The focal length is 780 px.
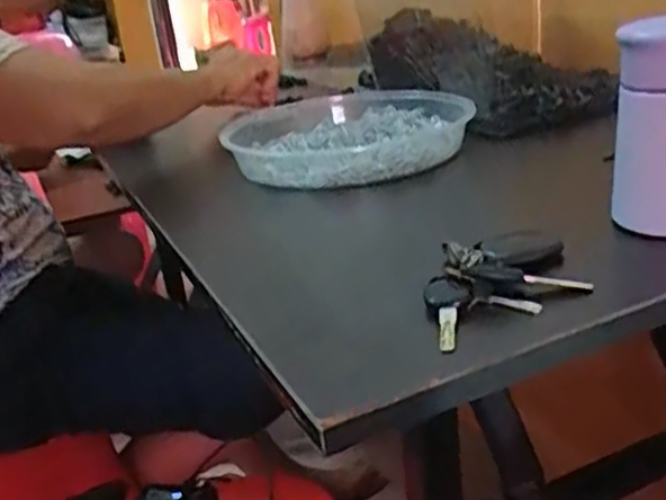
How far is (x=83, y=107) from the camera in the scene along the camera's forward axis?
0.77 meters

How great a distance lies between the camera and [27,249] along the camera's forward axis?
0.88 metres

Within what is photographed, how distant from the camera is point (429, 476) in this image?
576 mm

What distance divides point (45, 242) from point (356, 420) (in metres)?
0.67

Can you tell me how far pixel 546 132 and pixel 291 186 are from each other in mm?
272

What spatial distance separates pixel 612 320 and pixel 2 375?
667 millimetres

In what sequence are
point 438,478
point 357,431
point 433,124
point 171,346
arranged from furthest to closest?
point 171,346 → point 433,124 → point 438,478 → point 357,431

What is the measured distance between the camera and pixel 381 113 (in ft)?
2.78

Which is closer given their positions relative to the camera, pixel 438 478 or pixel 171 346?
pixel 438 478

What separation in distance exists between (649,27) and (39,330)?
66.9 centimetres

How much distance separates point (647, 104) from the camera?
0.48 metres

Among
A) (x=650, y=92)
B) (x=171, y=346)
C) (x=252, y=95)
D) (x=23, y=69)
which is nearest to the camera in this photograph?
(x=650, y=92)

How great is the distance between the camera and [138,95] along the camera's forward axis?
767 millimetres

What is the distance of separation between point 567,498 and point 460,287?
0.28m

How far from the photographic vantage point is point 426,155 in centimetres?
70.2

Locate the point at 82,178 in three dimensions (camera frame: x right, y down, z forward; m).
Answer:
(-0.539, -0.154, 1.709)

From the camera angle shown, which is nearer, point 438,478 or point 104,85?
point 438,478

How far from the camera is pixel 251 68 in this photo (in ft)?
3.44

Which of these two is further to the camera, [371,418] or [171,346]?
[171,346]

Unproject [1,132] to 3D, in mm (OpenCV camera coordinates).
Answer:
(-338, -120, 814)

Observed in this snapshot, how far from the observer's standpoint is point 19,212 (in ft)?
3.00

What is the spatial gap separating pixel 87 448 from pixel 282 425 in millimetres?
582

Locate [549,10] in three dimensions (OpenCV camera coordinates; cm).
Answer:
(33.4, -36.9, 118.9)
